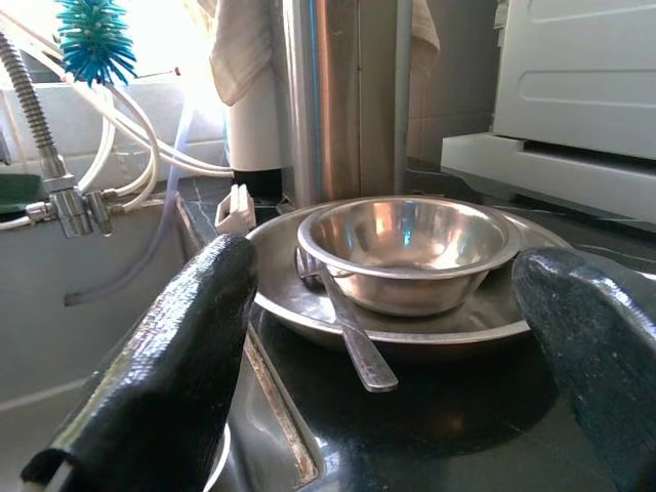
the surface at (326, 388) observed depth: 17 centimeters
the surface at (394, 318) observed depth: 21 centimeters
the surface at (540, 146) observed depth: 46 centimeters
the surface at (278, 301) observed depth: 22 centimeters
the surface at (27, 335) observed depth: 45 centimeters
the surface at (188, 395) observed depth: 6 centimeters
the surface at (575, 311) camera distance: 8 centimeters
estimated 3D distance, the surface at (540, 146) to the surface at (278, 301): 39 centimeters
